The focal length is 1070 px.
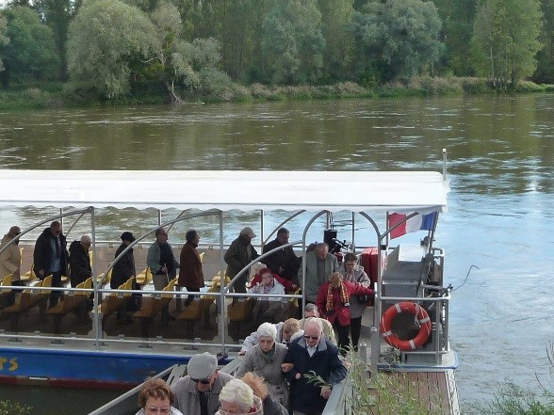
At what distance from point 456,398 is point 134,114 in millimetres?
55661

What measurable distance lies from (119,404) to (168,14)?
231 feet

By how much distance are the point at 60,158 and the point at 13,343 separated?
28154 mm

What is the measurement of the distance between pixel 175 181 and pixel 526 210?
53.2 ft

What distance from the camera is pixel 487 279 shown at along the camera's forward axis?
804 inches

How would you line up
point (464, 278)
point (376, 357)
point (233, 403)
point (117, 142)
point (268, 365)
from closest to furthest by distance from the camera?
1. point (233, 403)
2. point (268, 365)
3. point (376, 357)
4. point (464, 278)
5. point (117, 142)

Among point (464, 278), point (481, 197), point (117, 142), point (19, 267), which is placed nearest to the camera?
point (19, 267)

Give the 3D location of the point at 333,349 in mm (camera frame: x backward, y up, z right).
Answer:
(-7742, -1027, 401)

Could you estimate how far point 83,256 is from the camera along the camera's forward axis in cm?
1317

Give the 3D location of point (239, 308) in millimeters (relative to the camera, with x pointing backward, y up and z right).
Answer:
(-12289, -1163, -432)

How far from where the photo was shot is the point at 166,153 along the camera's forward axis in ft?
135

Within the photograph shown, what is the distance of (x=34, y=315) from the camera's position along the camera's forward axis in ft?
42.4

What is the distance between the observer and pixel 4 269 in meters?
13.4

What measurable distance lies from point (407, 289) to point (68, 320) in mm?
4094

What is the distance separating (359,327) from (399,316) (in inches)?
19.9

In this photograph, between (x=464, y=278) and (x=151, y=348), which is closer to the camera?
(x=151, y=348)

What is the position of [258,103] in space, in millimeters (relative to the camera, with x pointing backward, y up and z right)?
(-75312, 7293, -1322)

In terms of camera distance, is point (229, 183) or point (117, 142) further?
point (117, 142)

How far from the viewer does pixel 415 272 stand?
12643mm

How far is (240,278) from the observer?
12755mm

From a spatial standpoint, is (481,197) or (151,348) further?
(481,197)

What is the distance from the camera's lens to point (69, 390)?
42.6 feet

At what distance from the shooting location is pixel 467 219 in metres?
26.9
